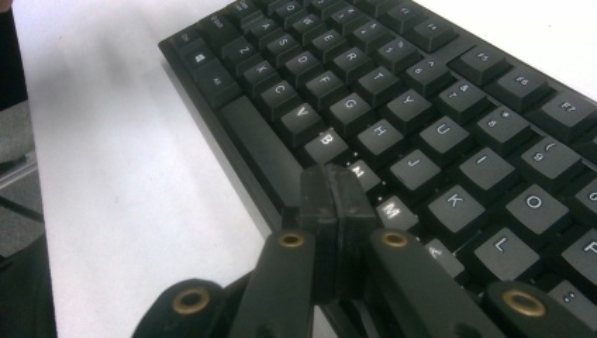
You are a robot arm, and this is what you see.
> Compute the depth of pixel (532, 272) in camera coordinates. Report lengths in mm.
The depth is 89 mm.
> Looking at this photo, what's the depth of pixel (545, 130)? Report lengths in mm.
Pixel (545, 130) sits about 113 mm away.
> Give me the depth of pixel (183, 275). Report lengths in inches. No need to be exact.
Maybe 5 in.
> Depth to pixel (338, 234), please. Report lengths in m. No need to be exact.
0.07 m, roughly.
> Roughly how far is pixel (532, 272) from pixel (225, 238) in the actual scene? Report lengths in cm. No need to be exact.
They're about 11 cm apart.
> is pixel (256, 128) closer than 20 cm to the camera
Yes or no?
Yes
